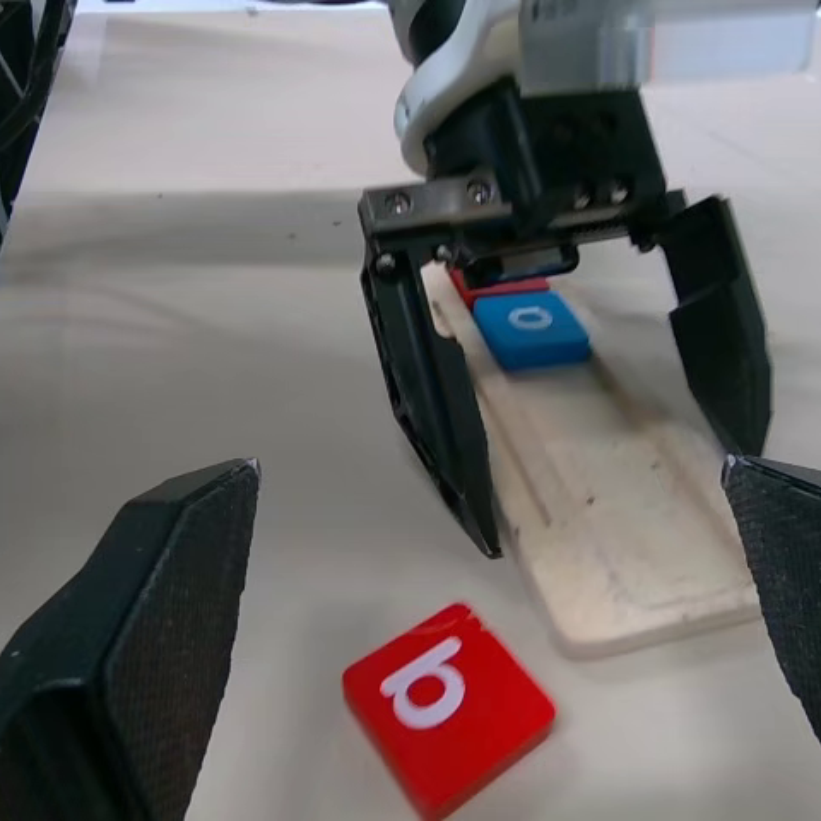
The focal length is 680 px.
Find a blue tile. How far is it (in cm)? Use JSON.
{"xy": [529, 329], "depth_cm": 22.0}
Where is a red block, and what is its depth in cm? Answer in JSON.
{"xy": [448, 708], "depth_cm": 12.6}
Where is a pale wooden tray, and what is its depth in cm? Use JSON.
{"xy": [620, 531], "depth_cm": 16.6}
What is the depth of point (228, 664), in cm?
8.7
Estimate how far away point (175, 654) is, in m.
0.069
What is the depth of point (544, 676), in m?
0.138
